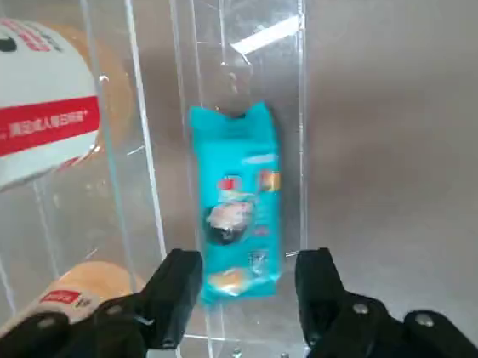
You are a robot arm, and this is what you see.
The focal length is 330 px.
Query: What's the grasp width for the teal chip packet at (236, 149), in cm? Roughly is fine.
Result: 5 centimeters
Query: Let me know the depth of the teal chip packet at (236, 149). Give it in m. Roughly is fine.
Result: 0.18 meters
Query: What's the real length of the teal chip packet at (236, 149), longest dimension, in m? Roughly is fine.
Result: 0.12 meters
